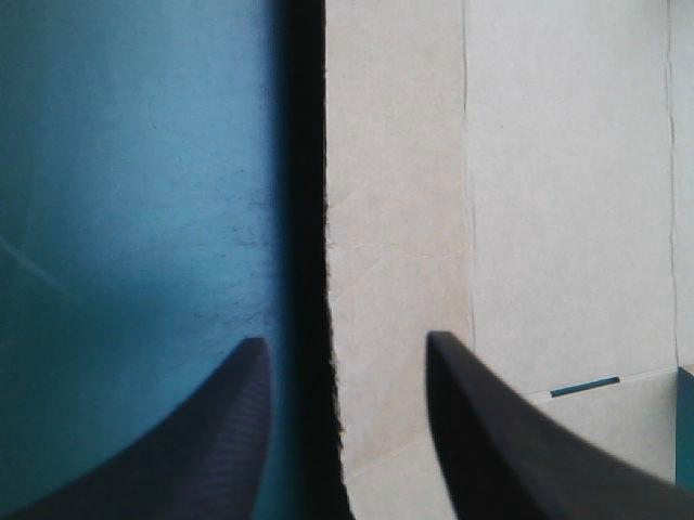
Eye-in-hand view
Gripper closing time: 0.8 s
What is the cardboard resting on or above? The cardboard is above a blue surface.
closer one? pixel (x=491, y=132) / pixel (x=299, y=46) Pixel (x=299, y=46) is closest.
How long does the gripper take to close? 0.8 s
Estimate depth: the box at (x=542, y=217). 30.8 centimetres.
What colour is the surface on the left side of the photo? Blue
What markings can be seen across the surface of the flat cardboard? Crease or fold lines
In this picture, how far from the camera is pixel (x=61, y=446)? Looks like 19.6 centimetres.
